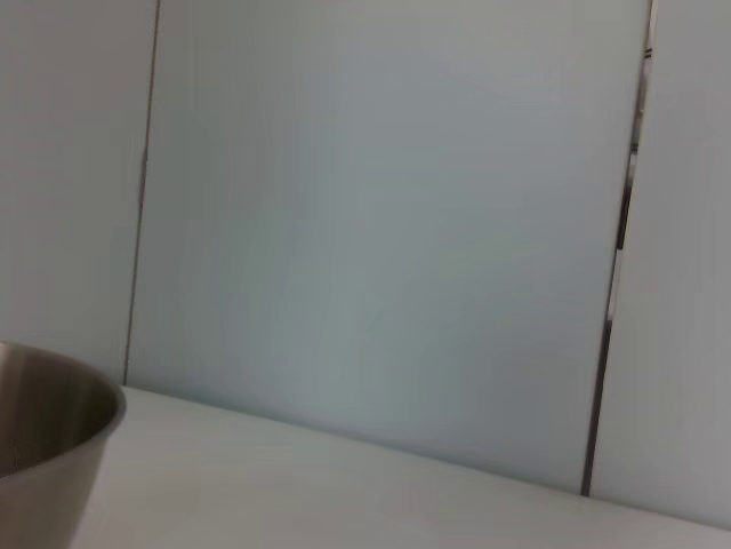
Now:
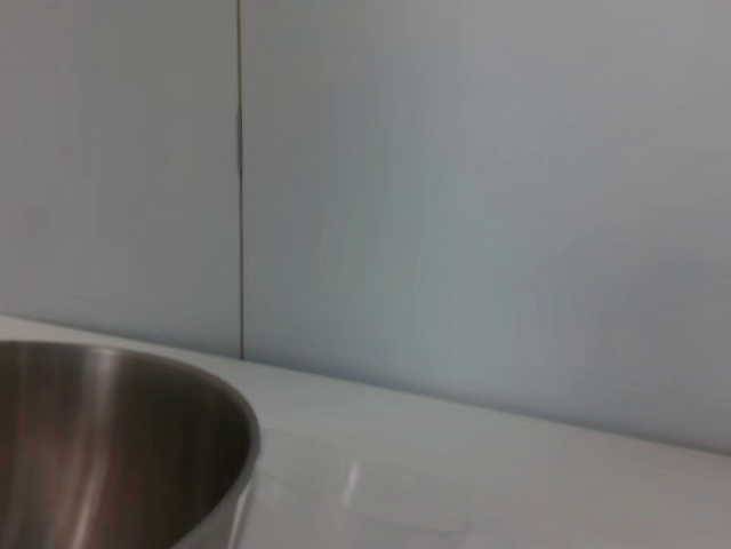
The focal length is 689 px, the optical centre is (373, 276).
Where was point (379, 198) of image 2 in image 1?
[270, 239]
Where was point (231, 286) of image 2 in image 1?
[121, 312]
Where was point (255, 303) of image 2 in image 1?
[143, 330]
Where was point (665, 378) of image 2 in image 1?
[502, 415]
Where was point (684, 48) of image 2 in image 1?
[529, 137]
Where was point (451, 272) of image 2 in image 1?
[329, 312]
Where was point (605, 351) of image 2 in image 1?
[455, 390]
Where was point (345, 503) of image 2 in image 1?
[201, 507]
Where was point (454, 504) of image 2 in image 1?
[301, 512]
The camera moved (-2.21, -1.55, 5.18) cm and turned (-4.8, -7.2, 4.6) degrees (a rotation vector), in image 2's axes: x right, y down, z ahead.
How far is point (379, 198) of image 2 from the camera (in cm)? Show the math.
Same point in image 1: (270, 239)
Lens distortion: small
Without the rotation = (270, 239) rotated by (4.8, 7.2, -4.6) degrees = (352, 186)
Parallax in x = 352 - 379 = -27 px
Pixels from centre = 352 - 373 = -21 px
Depth = (focal length * move right - pixels from centre * move ahead) / parallax = (689 * (-2.21) - (-21) * 5.18) / (-27) = (-1522.69 - (-108.78)) / (-27) = -1413.91 / (-27) = 52.4 cm
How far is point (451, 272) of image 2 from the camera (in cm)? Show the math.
Same point in image 1: (329, 312)
Lens distortion: small
Without the rotation = (329, 312) rotated by (4.8, 7.2, -4.6) degrees = (416, 254)
Parallax in x = 416 - 451 = -35 px
Pixels from centre = 416 - 373 = 43 px
Depth = (focal length * move right - pixels from centre * move ahead) / parallax = (689 * (-2.21) - 43 * 5.18) / (-35) = (-1522.69 - 222.74) / (-35) = -1745.43 / (-35) = 49.9 cm
